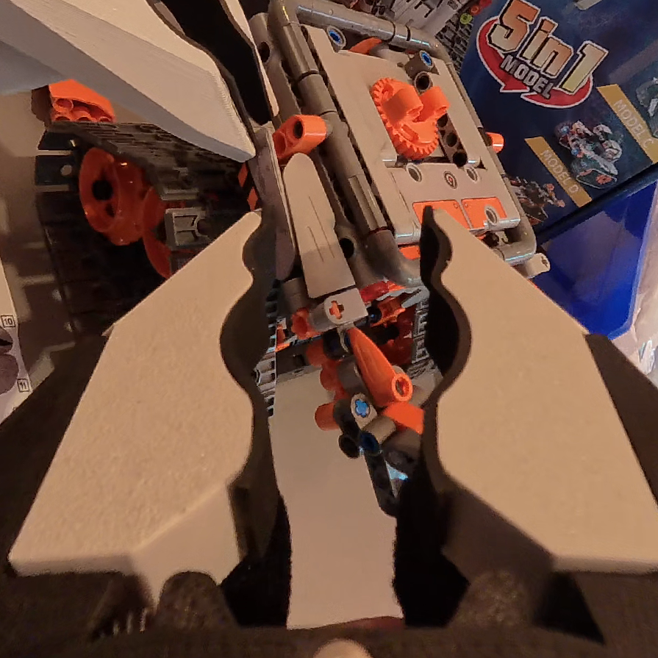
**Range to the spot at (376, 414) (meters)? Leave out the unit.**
0.16

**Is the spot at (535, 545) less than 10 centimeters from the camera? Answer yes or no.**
Yes

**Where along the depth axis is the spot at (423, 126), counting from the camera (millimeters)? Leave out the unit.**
188

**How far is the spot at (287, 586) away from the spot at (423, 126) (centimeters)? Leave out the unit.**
17

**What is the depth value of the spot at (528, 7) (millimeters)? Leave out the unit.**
264

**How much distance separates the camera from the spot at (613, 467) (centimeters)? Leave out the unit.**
7

